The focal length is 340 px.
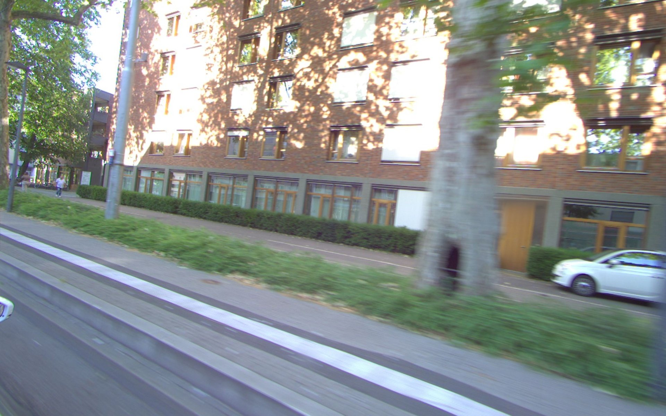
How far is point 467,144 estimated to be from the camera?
4.38 metres

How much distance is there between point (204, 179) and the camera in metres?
24.2

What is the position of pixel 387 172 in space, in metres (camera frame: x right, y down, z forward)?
(2.64, -2.16, 17.10)

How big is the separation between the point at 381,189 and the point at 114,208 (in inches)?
461

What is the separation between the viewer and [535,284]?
10.9 metres

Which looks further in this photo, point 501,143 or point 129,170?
point 129,170

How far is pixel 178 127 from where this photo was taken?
26.0 metres

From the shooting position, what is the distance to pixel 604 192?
12.6 metres

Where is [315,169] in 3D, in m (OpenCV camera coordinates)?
(-1.06, -2.61, 19.30)

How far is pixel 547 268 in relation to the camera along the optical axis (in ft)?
38.7

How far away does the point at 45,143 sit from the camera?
40753 millimetres

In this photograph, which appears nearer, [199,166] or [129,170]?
[199,166]

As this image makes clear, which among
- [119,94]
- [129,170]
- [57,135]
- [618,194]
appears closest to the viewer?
[119,94]

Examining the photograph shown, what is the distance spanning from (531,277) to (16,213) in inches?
689

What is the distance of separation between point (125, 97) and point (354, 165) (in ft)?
37.0

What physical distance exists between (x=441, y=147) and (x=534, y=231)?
1152cm

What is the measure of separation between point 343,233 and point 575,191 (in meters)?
9.41

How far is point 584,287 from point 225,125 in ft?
70.4

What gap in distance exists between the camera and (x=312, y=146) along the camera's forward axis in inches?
769

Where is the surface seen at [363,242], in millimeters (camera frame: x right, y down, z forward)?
(1303, 1100, 15446)

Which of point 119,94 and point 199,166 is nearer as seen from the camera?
point 119,94

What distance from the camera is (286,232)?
17.8m

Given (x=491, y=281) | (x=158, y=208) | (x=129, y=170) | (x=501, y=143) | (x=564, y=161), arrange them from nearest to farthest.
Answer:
(x=491, y=281) < (x=501, y=143) < (x=564, y=161) < (x=158, y=208) < (x=129, y=170)
